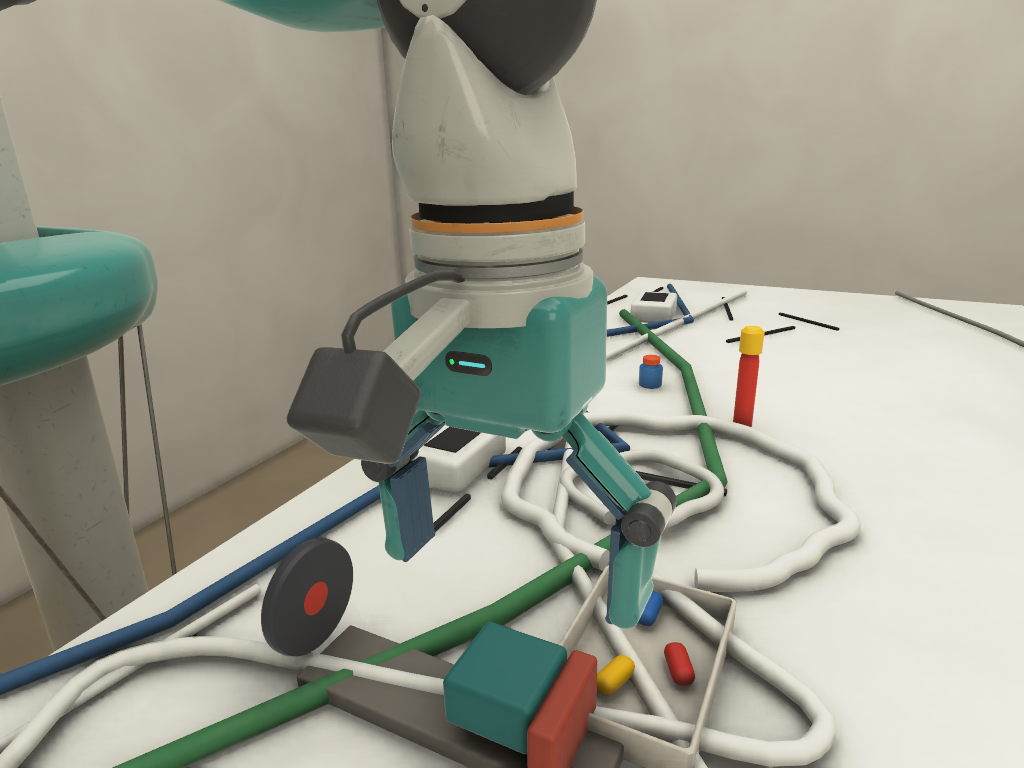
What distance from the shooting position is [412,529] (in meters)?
0.308

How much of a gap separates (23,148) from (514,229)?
1789 mm

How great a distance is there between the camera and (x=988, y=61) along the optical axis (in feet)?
5.772

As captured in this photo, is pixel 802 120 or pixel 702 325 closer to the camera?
pixel 702 325

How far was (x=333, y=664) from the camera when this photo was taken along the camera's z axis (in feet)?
1.302

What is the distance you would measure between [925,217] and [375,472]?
2.145 meters

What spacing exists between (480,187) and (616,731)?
286 mm

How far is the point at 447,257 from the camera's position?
218mm

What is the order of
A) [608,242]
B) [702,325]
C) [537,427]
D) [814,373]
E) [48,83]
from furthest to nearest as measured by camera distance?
[608,242] → [48,83] → [702,325] → [814,373] → [537,427]

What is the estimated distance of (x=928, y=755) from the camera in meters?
0.347

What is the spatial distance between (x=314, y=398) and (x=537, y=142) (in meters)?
0.112

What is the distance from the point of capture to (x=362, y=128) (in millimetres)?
2516

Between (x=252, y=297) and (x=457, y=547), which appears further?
(x=252, y=297)

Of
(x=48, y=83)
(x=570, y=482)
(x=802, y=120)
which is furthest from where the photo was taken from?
(x=802, y=120)

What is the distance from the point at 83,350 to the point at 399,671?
0.509m

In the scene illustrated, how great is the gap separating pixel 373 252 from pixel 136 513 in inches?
51.31

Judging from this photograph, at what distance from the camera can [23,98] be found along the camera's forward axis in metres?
1.501

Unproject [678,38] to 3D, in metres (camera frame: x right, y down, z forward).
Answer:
(0.525, -1.089, 2.077)

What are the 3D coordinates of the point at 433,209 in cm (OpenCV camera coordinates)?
(-2.6, -5.8, 22.1)

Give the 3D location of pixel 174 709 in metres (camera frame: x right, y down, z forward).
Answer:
(-0.197, 0.190, 0.386)

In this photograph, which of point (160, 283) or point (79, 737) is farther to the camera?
point (160, 283)

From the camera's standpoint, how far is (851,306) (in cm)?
121.9

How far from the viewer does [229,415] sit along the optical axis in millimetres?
2147
